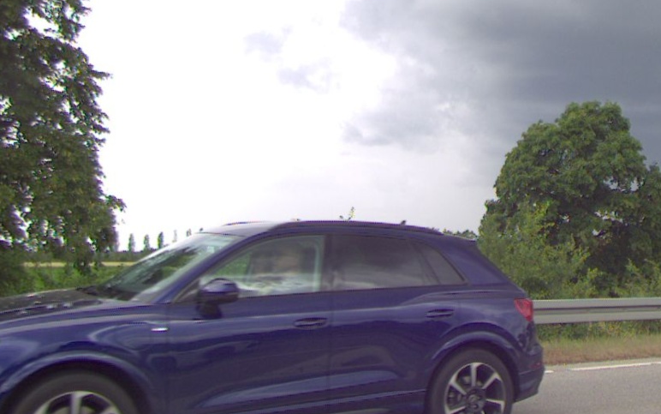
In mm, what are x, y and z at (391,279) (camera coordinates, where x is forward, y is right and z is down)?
(6133, 460, 513)

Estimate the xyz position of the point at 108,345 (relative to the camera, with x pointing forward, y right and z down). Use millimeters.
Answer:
(5155, -1284, 785)

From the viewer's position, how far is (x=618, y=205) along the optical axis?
142 feet

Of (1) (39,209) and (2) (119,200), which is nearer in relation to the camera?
(1) (39,209)

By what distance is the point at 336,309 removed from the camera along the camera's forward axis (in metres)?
5.55

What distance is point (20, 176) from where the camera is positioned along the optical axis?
13.1m

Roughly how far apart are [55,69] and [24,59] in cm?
104

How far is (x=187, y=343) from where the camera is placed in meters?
5.11

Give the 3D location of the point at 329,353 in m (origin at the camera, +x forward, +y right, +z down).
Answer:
(5.51, 0.01, 0.92)

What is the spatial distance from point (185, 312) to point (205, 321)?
14 cm

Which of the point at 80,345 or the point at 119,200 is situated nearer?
the point at 80,345

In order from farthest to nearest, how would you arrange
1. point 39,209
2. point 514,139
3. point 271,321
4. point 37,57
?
point 514,139
point 37,57
point 39,209
point 271,321

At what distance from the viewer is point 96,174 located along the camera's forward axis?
1568 cm

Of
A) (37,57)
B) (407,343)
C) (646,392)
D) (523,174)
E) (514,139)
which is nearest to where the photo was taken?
(407,343)

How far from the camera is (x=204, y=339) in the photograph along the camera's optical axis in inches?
203

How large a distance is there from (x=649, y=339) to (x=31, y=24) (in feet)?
34.6

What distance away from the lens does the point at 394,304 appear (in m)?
5.75

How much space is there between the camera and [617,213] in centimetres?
4397

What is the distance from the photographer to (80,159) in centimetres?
1342

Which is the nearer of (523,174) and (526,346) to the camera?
(526,346)

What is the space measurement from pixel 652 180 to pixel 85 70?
3053 cm

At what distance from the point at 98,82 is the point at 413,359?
10746 mm

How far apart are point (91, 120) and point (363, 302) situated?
36.3 ft
